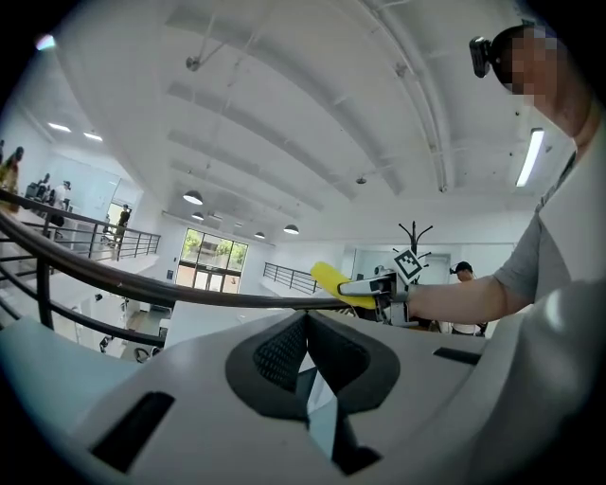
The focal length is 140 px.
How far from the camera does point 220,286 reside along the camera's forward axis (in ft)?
21.609

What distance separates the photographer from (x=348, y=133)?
2.062 meters

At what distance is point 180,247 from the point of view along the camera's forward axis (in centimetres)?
570.9

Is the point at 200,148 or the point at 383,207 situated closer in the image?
the point at 200,148

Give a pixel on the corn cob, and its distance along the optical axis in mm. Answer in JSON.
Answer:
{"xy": [333, 280], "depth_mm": 278}

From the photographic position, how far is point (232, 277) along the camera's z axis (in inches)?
270.13

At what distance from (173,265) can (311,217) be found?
23.023 feet

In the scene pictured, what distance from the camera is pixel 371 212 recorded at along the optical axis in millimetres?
4298

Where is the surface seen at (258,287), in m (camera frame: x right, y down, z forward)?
(-2.336, 2.445, 6.974)

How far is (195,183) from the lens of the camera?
4499 mm

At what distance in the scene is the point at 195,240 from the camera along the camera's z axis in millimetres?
6158

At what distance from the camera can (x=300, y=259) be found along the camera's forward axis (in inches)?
237.08

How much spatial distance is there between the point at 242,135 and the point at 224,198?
3539 millimetres

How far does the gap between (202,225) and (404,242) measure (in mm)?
8203

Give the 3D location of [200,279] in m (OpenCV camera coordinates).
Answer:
(-5.250, 2.013, 6.153)

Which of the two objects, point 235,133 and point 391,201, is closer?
point 235,133

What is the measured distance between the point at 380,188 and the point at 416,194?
3.410 ft

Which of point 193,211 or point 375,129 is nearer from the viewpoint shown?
point 375,129
